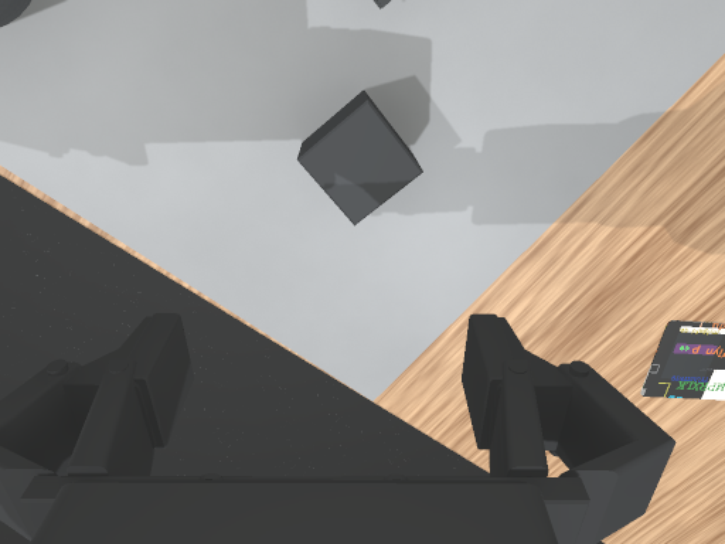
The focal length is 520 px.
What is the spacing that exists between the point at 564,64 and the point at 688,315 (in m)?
0.164

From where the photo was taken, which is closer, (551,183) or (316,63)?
(316,63)

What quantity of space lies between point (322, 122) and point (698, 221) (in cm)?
20.2

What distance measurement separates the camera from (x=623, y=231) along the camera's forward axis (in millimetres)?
273

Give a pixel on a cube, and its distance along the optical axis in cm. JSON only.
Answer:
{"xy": [358, 159], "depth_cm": 21.3}

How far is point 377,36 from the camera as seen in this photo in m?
0.228

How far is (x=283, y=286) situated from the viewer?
0.278 m

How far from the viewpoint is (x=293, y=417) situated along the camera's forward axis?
1.243m

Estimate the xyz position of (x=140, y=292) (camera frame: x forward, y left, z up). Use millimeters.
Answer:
(1085, 462, -43)

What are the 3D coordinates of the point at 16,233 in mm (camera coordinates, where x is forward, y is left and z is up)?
(1019, 677, 76)

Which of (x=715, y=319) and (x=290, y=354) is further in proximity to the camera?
(x=290, y=354)

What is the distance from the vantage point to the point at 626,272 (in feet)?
0.931

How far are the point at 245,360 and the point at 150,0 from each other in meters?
1.015

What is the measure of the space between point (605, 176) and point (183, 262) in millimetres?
218

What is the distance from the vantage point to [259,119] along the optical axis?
24.1 centimetres

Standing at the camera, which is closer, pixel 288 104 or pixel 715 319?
pixel 288 104

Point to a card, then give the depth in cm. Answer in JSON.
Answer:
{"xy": [688, 361], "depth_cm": 31.0}

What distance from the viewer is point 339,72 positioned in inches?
9.20

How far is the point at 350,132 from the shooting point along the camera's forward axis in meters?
0.208
